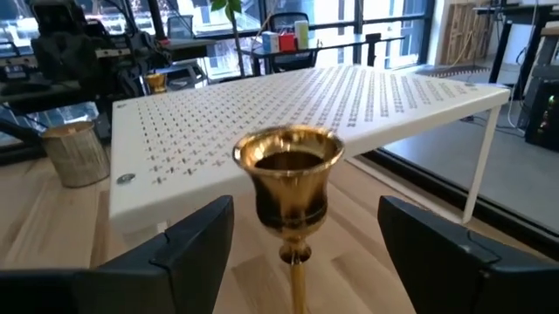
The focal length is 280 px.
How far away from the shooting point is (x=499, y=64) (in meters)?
3.255

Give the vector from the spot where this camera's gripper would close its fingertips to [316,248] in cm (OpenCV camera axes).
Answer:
(2.3, 8.1, 19.8)

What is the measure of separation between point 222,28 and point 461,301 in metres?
3.685

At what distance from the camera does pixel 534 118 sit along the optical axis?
2238 millimetres

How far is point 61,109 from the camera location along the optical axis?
0.922 metres

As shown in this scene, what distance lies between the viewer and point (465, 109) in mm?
228

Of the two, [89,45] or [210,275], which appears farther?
[89,45]

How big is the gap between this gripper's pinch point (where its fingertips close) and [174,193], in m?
0.069

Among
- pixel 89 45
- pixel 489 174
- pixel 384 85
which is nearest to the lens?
pixel 384 85

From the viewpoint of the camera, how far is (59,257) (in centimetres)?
31.7

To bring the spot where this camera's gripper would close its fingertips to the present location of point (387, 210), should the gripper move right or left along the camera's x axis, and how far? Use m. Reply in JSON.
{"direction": "right", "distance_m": 0.025}

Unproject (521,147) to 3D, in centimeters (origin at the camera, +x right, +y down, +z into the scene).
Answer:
(185.9, -7.0, 220.0)

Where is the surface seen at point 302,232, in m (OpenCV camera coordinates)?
(0.005, 0.024, 0.088)

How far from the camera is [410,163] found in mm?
422

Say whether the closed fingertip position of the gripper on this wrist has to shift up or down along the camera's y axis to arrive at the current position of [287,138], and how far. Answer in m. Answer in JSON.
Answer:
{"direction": "up", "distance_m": 0.025}

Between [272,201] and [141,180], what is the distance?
0.097 meters

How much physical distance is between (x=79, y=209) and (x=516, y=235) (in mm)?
547

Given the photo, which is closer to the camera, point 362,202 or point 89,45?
point 362,202

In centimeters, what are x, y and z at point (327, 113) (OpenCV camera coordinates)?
(3.3, -3.4, 22.6)

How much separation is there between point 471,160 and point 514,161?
0.937ft

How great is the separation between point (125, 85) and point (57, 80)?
0.521ft

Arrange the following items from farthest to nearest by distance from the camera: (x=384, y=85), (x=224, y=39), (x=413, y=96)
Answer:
(x=224, y=39) → (x=384, y=85) → (x=413, y=96)

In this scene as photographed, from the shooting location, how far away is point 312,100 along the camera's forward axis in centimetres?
26.3

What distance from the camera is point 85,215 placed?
38.5 centimetres

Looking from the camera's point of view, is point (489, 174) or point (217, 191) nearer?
point (217, 191)

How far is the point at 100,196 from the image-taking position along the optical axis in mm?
425

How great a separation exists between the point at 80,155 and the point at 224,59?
10.564ft
